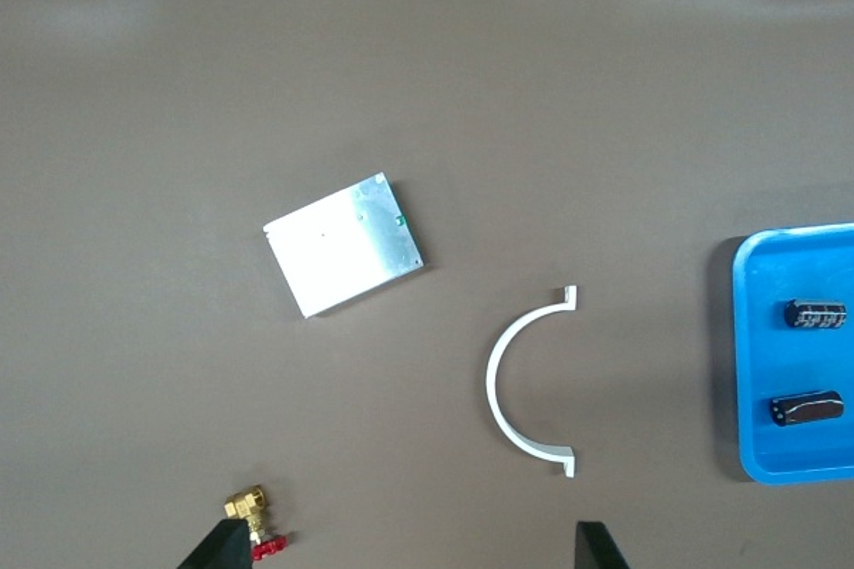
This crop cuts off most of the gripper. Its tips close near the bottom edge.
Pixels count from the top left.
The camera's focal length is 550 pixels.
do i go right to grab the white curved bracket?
Yes.
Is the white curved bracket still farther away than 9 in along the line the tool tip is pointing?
Yes.
